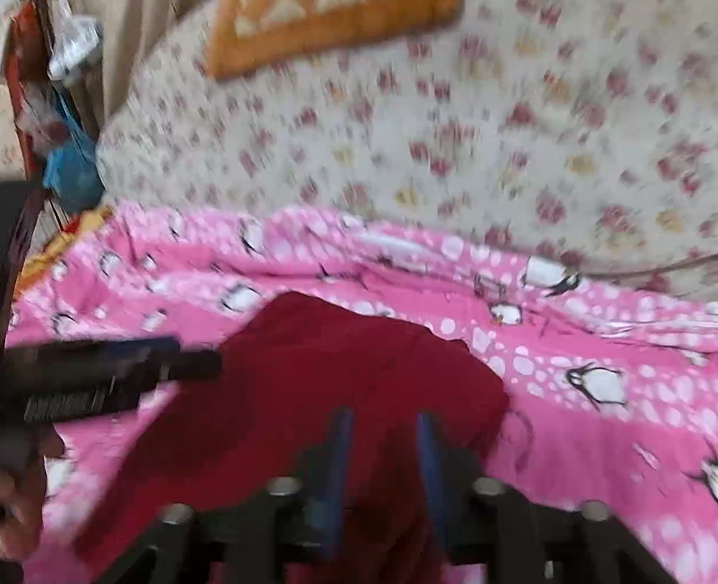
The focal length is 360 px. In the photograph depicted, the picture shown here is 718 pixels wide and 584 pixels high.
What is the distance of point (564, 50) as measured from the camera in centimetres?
25.7

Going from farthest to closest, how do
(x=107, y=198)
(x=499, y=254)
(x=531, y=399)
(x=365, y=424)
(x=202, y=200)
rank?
(x=107, y=198) → (x=202, y=200) → (x=499, y=254) → (x=531, y=399) → (x=365, y=424)

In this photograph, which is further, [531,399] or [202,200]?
[202,200]

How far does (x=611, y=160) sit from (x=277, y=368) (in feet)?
1.121

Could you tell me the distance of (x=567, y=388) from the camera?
0.218 meters

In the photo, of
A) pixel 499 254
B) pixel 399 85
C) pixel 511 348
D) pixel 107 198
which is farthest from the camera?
pixel 107 198

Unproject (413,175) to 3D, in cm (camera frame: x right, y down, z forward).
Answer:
(5.4, -11.9, 34.8)

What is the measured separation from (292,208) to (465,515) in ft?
1.167

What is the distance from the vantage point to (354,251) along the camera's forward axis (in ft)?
1.166

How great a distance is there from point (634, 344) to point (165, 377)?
0.339 m

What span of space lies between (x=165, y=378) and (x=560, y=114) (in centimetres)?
38.2

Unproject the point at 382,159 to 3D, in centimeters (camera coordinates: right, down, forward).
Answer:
(2.4, -14.4, 36.8)

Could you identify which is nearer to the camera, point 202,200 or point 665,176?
point 665,176

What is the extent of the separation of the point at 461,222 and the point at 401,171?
3.48 inches

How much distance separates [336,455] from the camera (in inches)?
3.61

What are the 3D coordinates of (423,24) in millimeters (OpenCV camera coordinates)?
(65, -301, 311)

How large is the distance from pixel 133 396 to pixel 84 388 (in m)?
0.026

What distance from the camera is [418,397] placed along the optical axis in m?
0.185

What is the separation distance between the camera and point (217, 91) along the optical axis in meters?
0.483

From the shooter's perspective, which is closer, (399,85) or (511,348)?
(511,348)

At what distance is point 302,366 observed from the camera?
0.228 metres

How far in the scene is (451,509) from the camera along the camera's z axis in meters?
0.069

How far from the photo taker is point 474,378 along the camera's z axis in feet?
0.648
